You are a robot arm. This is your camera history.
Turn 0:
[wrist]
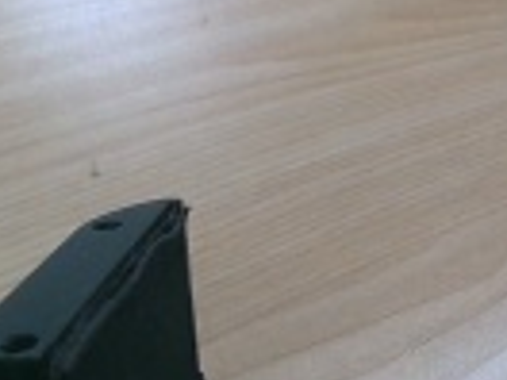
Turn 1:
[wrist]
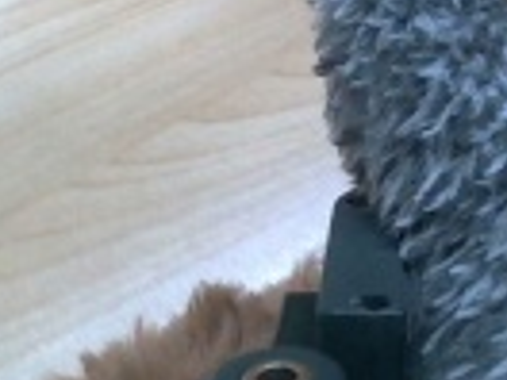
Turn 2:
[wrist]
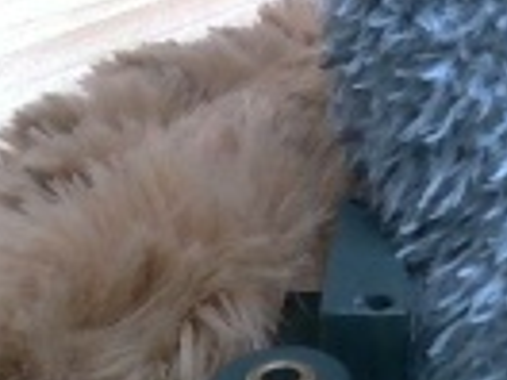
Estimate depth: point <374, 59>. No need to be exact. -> The depth is 111 mm.
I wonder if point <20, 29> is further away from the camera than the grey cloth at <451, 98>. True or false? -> True
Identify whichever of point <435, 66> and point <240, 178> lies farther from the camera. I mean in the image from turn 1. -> That would be point <240, 178>.
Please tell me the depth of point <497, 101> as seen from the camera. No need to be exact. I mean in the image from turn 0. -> Point <497, 101> sits about 271 mm away.
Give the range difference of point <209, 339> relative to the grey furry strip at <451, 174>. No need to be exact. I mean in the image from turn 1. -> 103 mm farther.
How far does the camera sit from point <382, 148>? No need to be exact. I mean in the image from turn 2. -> It's roughly 104 mm from the lens.
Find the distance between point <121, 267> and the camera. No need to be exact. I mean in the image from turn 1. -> It's roughly 207 mm from the lens.
